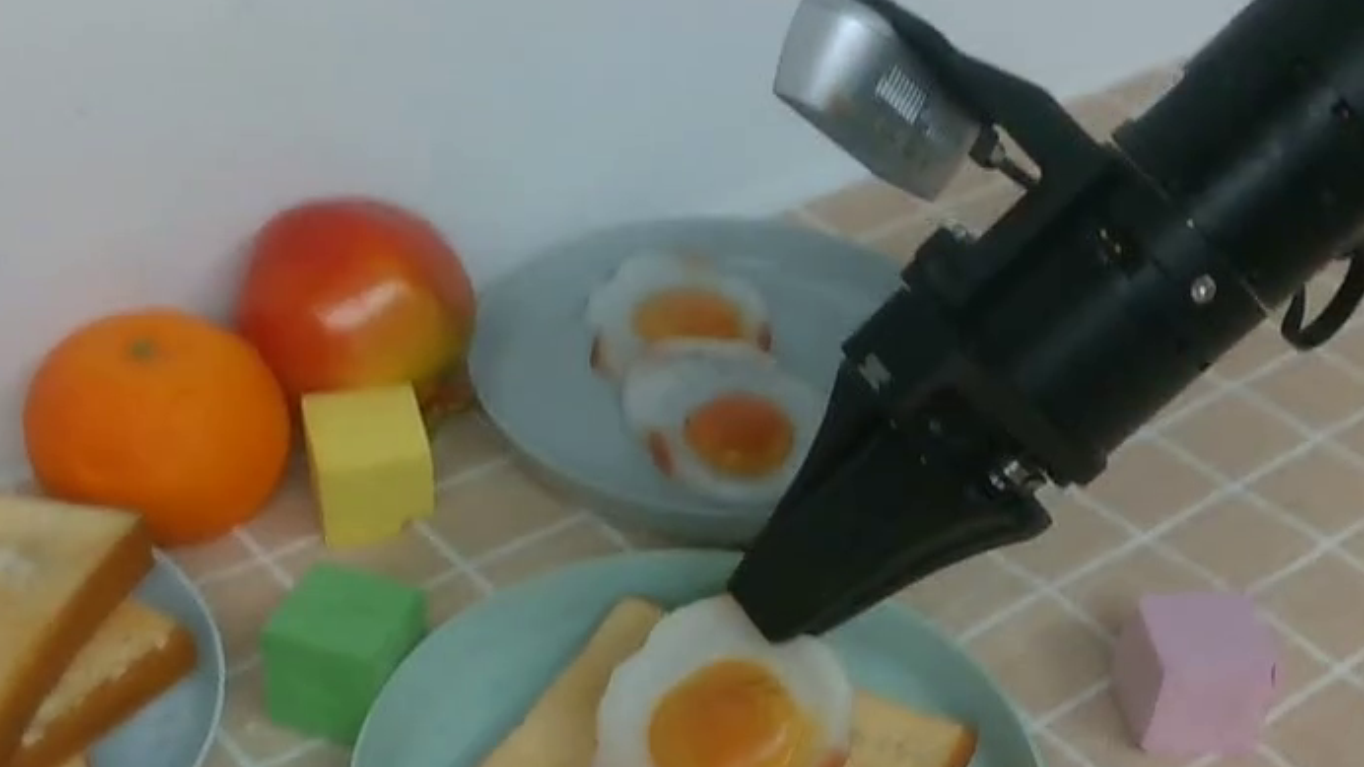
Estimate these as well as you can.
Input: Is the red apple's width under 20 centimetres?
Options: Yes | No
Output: Yes
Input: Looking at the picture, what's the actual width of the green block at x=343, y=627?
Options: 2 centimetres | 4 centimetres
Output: 4 centimetres
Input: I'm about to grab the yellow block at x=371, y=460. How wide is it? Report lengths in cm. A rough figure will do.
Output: 4 centimetres
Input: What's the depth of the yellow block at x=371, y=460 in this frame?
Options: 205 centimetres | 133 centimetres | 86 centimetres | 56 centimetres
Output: 56 centimetres
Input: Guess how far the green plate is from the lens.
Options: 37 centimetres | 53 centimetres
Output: 53 centimetres
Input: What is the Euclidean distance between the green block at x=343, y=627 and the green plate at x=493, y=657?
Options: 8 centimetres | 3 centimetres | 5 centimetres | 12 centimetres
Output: 5 centimetres
